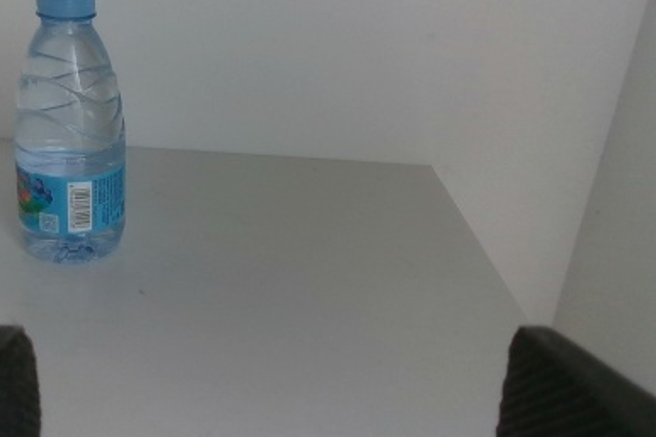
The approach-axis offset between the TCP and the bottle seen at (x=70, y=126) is 34.0 centimeters.
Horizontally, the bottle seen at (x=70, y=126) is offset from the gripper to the left.
